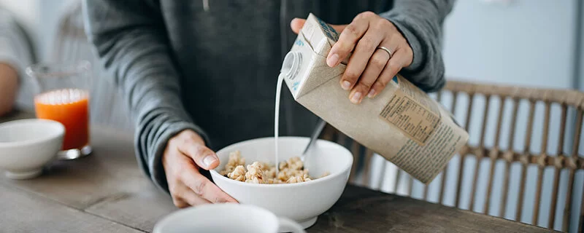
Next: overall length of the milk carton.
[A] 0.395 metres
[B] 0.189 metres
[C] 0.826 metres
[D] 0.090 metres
[B]
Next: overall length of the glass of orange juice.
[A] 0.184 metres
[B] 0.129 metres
[B]
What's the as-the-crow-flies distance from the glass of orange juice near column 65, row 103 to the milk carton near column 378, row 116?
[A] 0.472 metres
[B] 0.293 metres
[A]
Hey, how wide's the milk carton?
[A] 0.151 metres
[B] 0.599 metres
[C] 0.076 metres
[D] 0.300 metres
[C]
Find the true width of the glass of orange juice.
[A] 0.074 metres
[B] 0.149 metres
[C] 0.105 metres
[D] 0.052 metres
[A]
